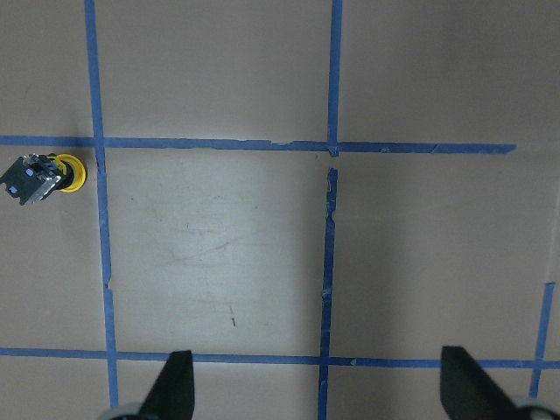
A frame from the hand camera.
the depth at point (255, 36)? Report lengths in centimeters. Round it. 39 cm
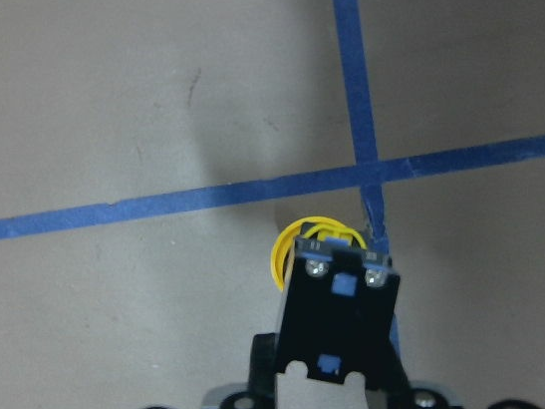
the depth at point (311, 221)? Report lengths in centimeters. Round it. 21 cm
